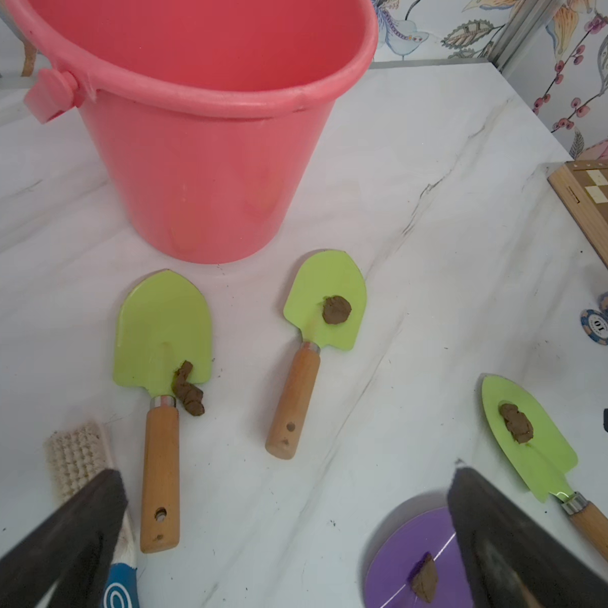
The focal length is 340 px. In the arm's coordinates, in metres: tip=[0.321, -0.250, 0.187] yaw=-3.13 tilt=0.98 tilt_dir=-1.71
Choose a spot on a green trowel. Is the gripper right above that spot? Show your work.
Green trowel: pixel (541, 459)
Spot straight below the gripper: (238, 492)
Offset right in the picture ≈ 0.261 m
Offset up in the picture ≈ 0.022 m
Picture right, in the arm's axes = (cos(yaw), sin(yaw)) = (cos(-3.13), sin(-3.13)) = (-1.000, -0.012)
Picture up, in the arm's axes = (-sin(yaw), cos(yaw)) = (0.012, -1.000)
Move = offset right × picture right + offset up × picture up = 0.261 × (-1.000, -0.012) + 0.022 × (0.012, -1.000) = (-0.261, -0.025) m
New position = tip + move = (0.321, -0.250) + (-0.261, -0.025) = (0.060, -0.275) m
Length of the move = √((-0.261)² + (-0.025)²) = 0.262 m
Lined up (within 0.02 m)? 0.262 ≥ 0.02, so no
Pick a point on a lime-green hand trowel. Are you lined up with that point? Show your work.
Lime-green hand trowel: pixel (163, 317)
Spot straight below the gripper: (238, 492)
Offset right in the picture ≈ -0.070 m
Offset up in the picture ≈ 0.120 m
Picture right, in the arm's axes = (cos(yaw), sin(yaw)) = (cos(-3.13), sin(-3.13)) = (-1.000, -0.012)
Picture up, in the arm's axes = (-sin(yaw), cos(yaw)) = (0.012, -1.000)
Move = offset right × picture right + offset up × picture up = -0.070 × (-1.000, -0.012) + 0.120 × (0.012, -1.000) = (0.071, -0.119) m
New position = tip + move = (0.321, -0.250) + (0.071, -0.119) = (0.392, -0.369) m
Length of the move = √(0.071² + (-0.119)²) = 0.139 m
Lined up (within 0.02 m)? 0.139 ≥ 0.02, so no
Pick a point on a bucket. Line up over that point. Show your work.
Bucket: pixel (187, 138)
Spot straight below the gripper: (238, 492)
Offset right in the picture ≈ -0.047 m
Offset up in the picture ≈ 0.146 m
Picture right, in the arm's axes = (cos(yaw), sin(yaw)) = (cos(-3.13), sin(-3.13)) = (-1.000, -0.012)
Picture up, in the arm's axes = (-sin(yaw), cos(yaw)) = (0.012, -1.000)
Move = offset right × picture right + offset up × picture up = -0.047 × (-1.000, -0.012) + 0.146 × (0.012, -1.000) = (0.049, -0.145) m
New position = tip + move = (0.321, -0.250) + (0.049, -0.145) = (0.370, -0.395) m
Length of the move = √(0.049² + (-0.145)²) = 0.153 m
Already lined up (within 0.02 m)? 0.153 ≥ 0.02, so no
